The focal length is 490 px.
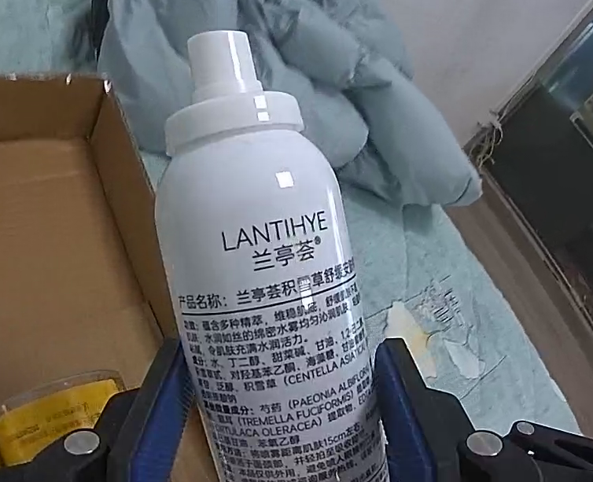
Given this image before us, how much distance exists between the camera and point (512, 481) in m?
0.07

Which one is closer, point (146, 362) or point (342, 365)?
point (342, 365)

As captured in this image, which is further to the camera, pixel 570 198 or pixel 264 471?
pixel 570 198

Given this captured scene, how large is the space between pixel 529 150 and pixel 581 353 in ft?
4.12

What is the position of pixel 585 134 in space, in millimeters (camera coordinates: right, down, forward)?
(1663, -592, 2385)

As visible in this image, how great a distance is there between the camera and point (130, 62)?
459mm

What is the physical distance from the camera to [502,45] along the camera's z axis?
78.60 inches

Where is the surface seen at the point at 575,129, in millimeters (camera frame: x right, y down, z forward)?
(1616, -628, 2422)

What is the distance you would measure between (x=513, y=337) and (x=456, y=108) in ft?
6.44

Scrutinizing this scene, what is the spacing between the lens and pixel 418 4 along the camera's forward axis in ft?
4.84

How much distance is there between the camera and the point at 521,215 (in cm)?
277.9

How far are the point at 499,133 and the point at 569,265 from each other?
0.91 metres

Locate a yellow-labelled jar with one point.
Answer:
(57, 425)

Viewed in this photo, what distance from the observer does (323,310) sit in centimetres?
10.2

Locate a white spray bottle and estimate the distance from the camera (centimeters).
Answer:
(278,323), 9.9 centimeters

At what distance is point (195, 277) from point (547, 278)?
2.98m

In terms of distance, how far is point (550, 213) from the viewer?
263.9cm

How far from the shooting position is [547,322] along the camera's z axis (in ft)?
8.02

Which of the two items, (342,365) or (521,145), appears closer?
(342,365)
